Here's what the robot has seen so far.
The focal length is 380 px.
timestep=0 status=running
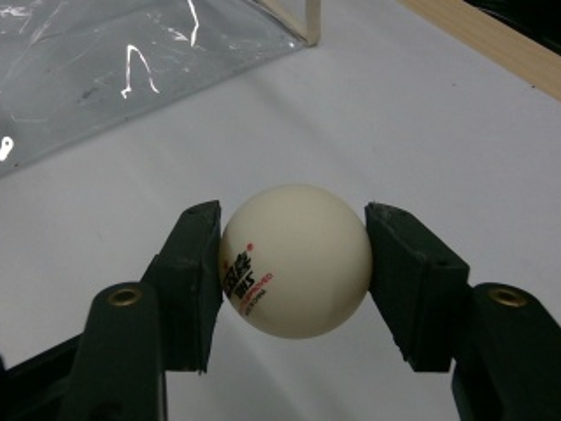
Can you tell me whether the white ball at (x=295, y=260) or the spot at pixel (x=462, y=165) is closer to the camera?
white ball at (x=295, y=260)

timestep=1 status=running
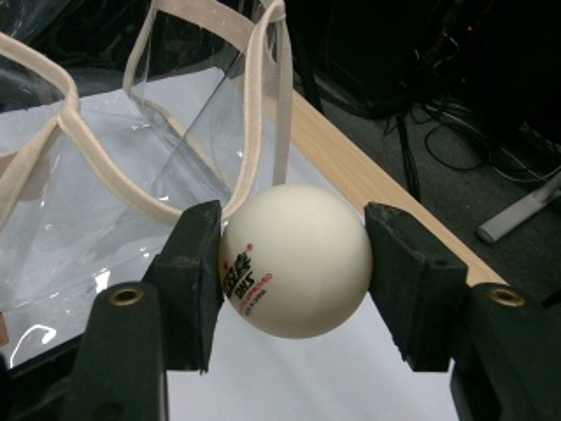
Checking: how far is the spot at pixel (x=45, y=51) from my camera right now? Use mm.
304

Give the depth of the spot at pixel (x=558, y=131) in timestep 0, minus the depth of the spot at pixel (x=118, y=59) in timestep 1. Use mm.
-115

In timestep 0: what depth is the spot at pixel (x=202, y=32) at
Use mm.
278

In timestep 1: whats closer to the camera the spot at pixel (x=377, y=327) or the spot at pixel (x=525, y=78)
spot at pixel (x=377, y=327)

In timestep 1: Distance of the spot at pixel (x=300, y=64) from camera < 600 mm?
No.

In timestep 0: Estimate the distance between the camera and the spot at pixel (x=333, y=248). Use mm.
77

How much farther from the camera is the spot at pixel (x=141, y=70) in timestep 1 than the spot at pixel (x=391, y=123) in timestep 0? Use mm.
127

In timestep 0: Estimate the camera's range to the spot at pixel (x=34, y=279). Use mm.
164

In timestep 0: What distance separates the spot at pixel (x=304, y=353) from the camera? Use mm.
161

